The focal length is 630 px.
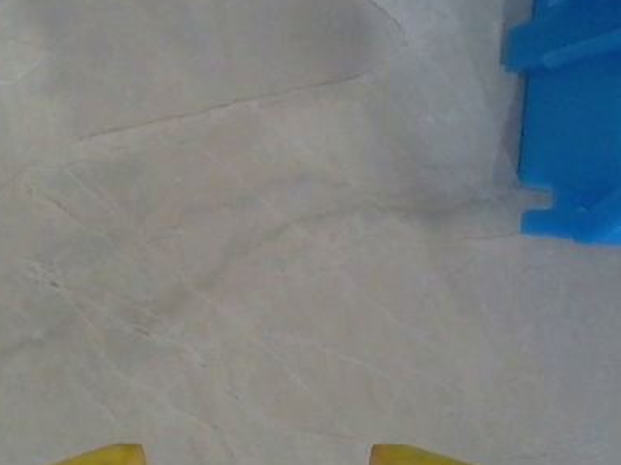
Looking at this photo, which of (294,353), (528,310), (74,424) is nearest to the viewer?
(74,424)

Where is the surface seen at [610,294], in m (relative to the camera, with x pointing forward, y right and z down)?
(0.263, 0.120, 0.025)

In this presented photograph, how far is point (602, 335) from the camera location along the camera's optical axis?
0.263 meters

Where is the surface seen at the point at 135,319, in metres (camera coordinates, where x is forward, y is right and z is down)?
(0.203, -0.058, 0.029)

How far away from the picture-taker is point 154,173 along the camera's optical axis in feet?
0.664

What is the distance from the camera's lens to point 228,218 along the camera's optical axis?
21.1 cm

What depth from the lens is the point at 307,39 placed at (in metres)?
0.216

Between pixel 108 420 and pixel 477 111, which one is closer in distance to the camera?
pixel 108 420

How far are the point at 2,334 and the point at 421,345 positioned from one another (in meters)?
0.146

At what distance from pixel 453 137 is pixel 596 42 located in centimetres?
5.9

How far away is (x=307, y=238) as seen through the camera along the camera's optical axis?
0.723 ft

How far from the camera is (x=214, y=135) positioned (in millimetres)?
208

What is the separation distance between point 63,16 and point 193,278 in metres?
0.093

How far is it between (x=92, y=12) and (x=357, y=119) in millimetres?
95

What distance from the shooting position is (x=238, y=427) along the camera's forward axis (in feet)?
0.711

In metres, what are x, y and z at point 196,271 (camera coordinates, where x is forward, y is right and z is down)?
(0.209, -0.038, 0.013)

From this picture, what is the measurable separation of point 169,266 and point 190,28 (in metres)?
0.078

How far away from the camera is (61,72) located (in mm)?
191

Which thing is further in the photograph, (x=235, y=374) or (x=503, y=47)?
(x=503, y=47)

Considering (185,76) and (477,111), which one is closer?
(185,76)

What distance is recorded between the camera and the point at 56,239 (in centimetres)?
19.4

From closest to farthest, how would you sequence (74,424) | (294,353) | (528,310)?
(74,424) → (294,353) → (528,310)

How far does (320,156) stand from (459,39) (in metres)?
0.068
